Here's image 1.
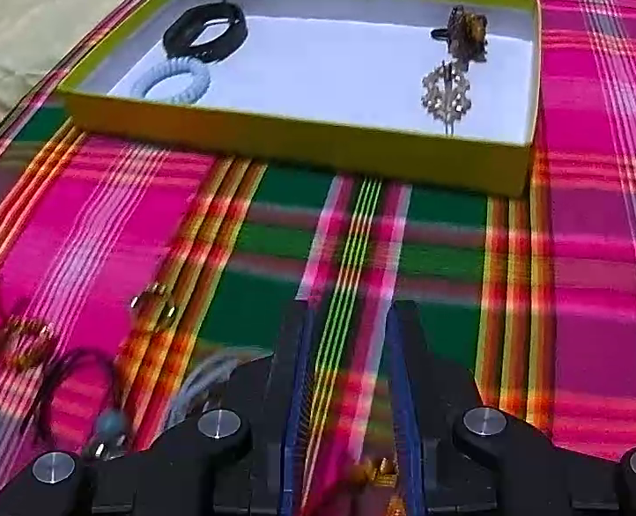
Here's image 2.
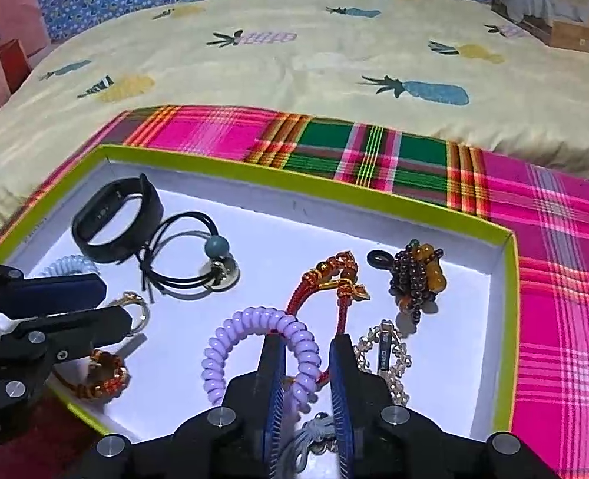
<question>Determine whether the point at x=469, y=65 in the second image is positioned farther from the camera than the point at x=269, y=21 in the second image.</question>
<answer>No</answer>
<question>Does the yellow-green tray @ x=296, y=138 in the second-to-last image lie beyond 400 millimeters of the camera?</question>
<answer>No</answer>
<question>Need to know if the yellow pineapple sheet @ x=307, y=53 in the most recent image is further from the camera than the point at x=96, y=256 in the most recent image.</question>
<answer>Yes</answer>
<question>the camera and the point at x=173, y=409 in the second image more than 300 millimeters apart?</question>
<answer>No</answer>
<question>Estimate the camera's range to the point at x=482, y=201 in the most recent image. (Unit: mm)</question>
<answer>Approximately 220 millimeters</answer>
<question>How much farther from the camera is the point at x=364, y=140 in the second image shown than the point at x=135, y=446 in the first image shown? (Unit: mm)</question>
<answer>71 millimeters</answer>
